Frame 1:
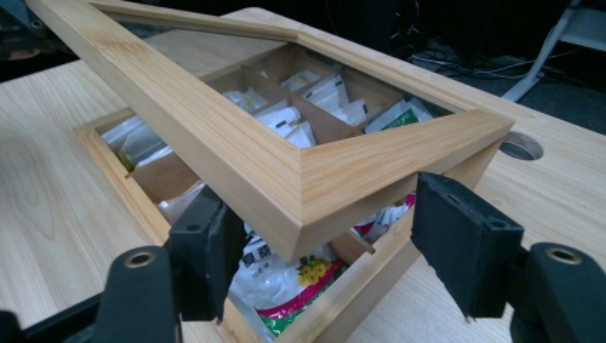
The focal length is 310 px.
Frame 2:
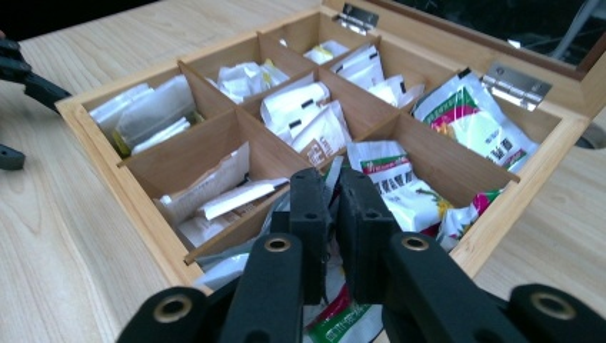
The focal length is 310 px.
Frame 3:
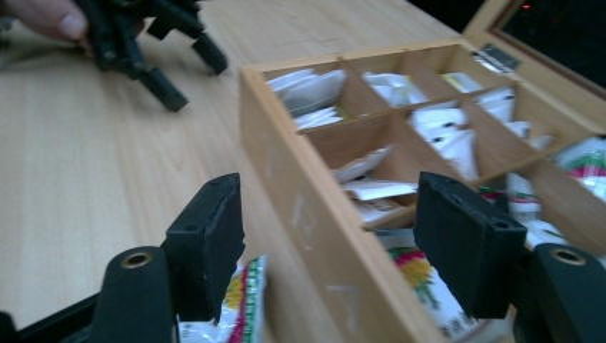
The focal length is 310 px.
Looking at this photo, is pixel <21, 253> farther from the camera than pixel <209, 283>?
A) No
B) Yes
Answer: B) Yes
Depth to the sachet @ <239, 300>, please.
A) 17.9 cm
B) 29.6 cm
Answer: A) 17.9 cm
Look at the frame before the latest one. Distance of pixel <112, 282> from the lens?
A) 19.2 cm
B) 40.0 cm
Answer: A) 19.2 cm
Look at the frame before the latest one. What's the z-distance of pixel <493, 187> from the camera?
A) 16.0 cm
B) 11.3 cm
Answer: A) 16.0 cm
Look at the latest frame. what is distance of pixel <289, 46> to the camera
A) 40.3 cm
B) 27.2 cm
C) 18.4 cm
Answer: A) 40.3 cm
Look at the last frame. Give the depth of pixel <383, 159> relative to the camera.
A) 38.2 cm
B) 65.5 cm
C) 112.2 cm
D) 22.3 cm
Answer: D) 22.3 cm
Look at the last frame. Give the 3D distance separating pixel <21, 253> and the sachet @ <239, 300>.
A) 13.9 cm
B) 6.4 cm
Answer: A) 13.9 cm
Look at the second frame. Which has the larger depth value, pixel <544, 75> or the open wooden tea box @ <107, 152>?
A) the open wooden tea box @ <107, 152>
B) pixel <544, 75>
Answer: B) pixel <544, 75>
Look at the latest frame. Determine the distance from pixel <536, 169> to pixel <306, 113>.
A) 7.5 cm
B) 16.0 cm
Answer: B) 16.0 cm
